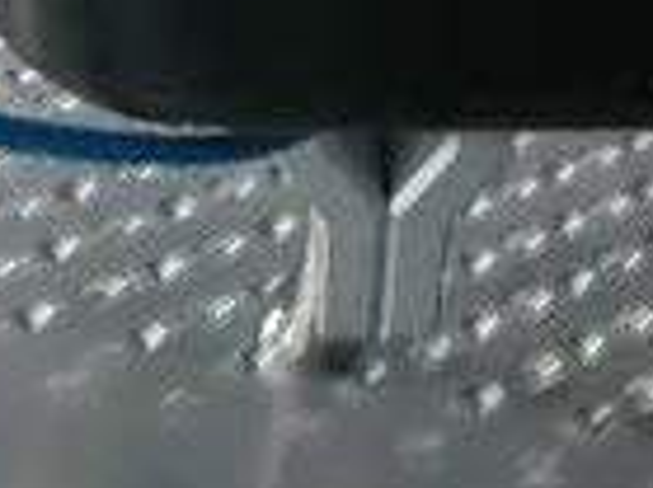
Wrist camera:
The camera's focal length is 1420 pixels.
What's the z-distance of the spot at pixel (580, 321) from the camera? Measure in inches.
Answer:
About 10.8 inches.
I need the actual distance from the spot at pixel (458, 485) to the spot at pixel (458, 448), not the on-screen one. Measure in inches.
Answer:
About 0.3 inches.
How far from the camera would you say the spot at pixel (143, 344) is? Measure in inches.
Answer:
About 9.8 inches.
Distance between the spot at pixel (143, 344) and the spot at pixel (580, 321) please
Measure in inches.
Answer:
About 3.3 inches.
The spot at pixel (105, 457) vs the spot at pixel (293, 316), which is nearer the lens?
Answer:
The spot at pixel (105, 457).
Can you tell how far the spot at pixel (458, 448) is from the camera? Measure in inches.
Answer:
About 9.4 inches.
